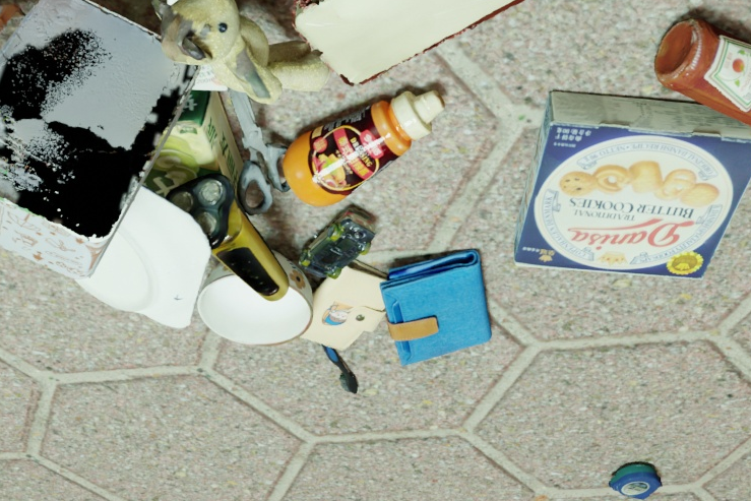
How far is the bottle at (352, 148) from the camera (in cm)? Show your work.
Opposite edges: (296, 196), (436, 91)
Physical size ≈ 15.0 cm
Size in the image = sqrt((436 - 296)^2 + (196 - 91)^2) = 175 px
Focal length ≈ 930 px
Depth = focal length * physical size / size in the image = 930 * 15.0 / 175 = 79.7 cm
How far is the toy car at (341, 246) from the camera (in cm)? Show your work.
Opposite edges: (308, 272), (371, 216)
Physical size ≈ 8.2 cm
Size in the image = sqrt((371 - 308)^2 + (272 - 216)^2) = 84 px
Depth = focal length * physical size / size in the image = 930 * 8.2 / 84 = 90.8 cm
